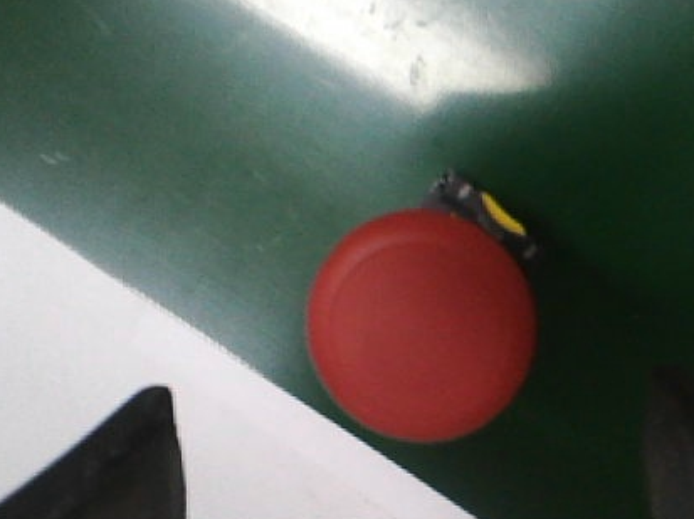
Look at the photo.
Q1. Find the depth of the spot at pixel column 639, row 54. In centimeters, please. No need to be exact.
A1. 19cm

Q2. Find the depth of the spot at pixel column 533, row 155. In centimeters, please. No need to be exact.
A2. 20cm

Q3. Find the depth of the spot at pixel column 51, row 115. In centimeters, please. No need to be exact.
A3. 22cm

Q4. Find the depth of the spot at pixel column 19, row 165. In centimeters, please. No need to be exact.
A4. 22cm

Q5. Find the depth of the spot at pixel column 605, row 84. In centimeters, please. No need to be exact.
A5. 19cm

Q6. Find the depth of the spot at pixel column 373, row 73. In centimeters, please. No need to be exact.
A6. 20cm

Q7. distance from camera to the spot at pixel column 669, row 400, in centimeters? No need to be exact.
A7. 10cm

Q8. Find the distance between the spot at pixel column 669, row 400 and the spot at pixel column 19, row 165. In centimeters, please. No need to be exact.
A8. 18cm

